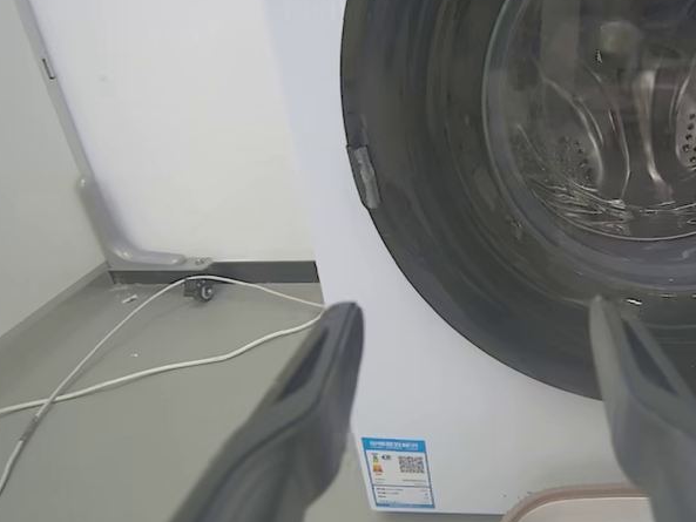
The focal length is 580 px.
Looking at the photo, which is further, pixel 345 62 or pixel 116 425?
pixel 116 425

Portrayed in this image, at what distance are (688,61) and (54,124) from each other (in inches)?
45.52

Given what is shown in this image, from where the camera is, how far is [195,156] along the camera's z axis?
1.21 metres

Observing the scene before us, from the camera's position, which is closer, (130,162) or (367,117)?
(367,117)

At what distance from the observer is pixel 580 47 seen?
1.348 ft

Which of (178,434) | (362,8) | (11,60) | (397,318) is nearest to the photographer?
(362,8)

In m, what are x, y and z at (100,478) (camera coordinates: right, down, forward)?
(-0.332, 0.300, 0.885)

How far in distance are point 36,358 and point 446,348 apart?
93.3 centimetres

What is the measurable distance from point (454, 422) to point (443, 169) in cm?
27.7

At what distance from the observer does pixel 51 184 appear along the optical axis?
123.0cm

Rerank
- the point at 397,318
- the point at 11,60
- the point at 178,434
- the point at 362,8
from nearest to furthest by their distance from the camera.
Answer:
the point at 362,8, the point at 397,318, the point at 178,434, the point at 11,60

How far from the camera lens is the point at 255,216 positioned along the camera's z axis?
1.24 metres

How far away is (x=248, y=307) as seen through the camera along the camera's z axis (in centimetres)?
123.3

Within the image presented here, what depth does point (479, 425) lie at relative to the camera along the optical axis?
0.57m

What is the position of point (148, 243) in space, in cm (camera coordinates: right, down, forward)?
(-40.3, -3.5, 134.3)

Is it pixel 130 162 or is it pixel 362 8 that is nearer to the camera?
pixel 362 8

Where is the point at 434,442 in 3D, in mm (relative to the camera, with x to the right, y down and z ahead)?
(88, 190, 595)

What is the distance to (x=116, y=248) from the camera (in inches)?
53.04

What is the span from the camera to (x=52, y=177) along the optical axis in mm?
1230

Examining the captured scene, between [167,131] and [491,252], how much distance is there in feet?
2.97

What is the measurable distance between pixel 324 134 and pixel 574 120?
0.20 meters

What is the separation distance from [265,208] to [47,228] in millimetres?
383

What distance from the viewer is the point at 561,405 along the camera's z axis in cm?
52.5
